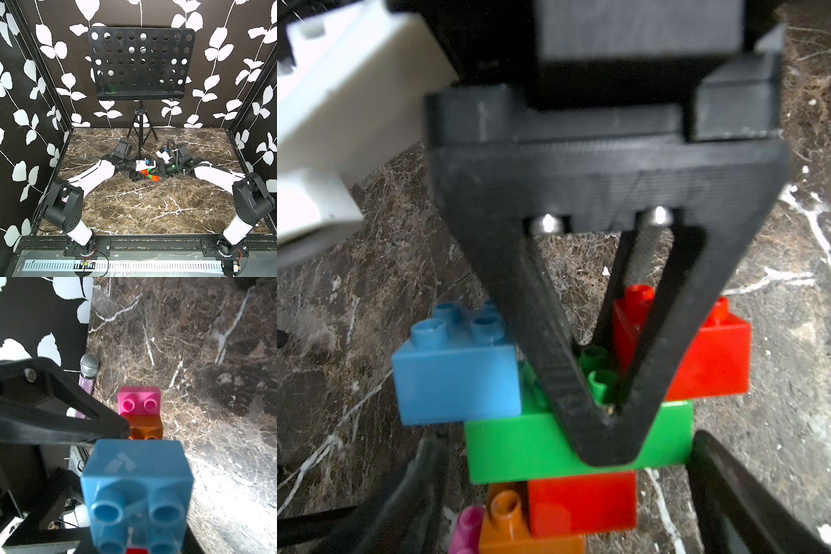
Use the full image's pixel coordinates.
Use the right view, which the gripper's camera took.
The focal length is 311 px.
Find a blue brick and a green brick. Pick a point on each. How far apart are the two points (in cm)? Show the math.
Blue brick: pixel (458, 384), depth ≈ 8.0 cm
Green brick: pixel (520, 451), depth ≈ 8.5 cm
Gap in the image plane ≈ 2.4 cm
Depth gap = 8.5 − 8.0 = 0.5 cm
Straight-line distance = √(gap in the image plane² + depth gap²) = √(2.4² + 0.5²) = 2.5 cm
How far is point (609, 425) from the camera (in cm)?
7.9
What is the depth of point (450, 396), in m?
0.08
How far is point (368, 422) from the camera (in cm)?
25.8
